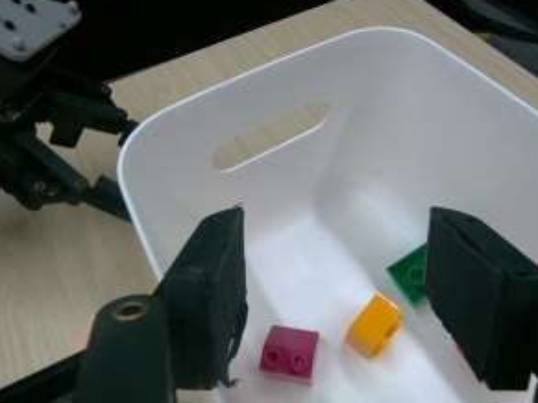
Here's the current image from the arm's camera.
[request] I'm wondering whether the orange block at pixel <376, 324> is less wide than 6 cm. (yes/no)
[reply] Yes
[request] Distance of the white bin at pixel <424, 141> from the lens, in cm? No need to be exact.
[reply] 26 cm
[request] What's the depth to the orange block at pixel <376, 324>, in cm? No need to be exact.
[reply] 25 cm
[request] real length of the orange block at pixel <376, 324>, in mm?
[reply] 40 mm
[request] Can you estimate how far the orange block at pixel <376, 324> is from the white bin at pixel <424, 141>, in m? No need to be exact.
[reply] 0.12 m
